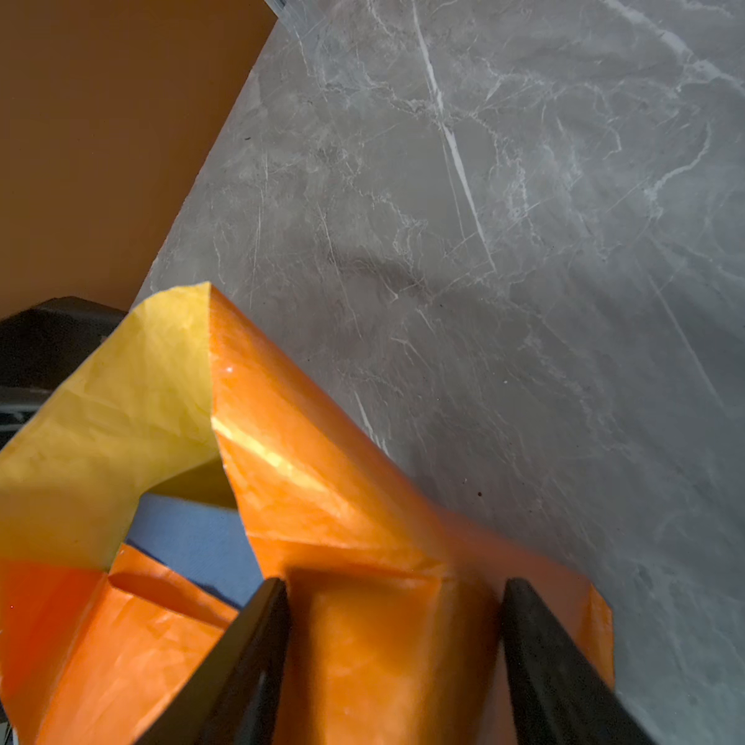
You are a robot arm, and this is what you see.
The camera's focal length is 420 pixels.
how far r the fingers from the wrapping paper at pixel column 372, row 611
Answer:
0.7 in
